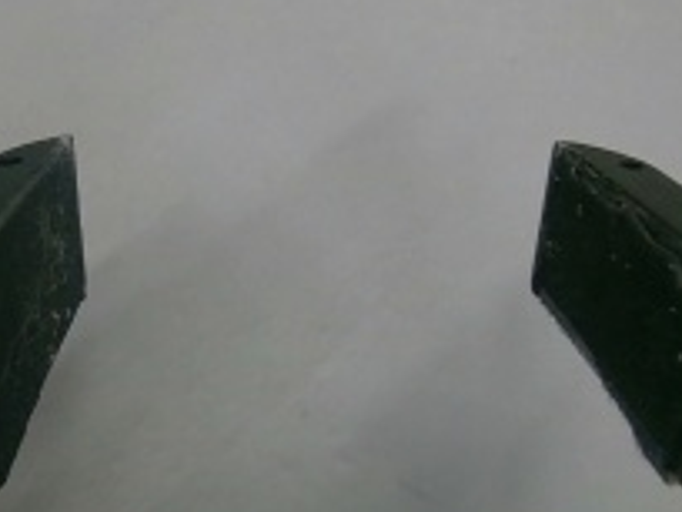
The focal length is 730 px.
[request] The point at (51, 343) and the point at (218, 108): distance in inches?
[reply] 2.5 inches
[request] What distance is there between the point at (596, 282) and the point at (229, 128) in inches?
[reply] 2.9 inches
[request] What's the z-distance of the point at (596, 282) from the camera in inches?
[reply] 3.8 inches
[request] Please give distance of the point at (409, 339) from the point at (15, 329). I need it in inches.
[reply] 2.9 inches
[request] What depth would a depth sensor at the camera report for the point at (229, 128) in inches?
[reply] 5.4 inches
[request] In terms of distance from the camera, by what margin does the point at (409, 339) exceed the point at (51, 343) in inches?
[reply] 1.7 inches
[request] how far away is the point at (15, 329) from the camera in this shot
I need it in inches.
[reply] 3.1 inches
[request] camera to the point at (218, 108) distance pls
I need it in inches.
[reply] 5.4 inches
